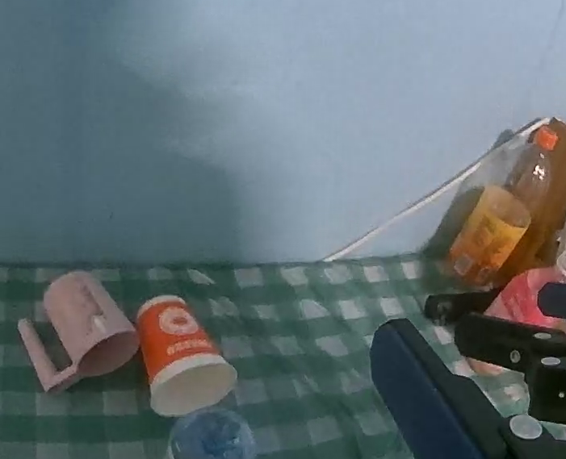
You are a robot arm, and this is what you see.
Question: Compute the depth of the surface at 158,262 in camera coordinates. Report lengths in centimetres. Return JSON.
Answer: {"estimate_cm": 60.1}

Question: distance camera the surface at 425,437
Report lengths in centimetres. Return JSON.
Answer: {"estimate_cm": 9.6}

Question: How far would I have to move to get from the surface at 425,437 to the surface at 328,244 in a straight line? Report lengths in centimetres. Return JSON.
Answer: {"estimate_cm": 57.9}

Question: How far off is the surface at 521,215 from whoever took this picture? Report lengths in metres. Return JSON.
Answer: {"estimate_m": 0.652}

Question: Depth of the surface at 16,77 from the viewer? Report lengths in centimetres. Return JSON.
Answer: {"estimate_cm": 37.9}

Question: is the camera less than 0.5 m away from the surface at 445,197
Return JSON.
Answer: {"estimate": false}

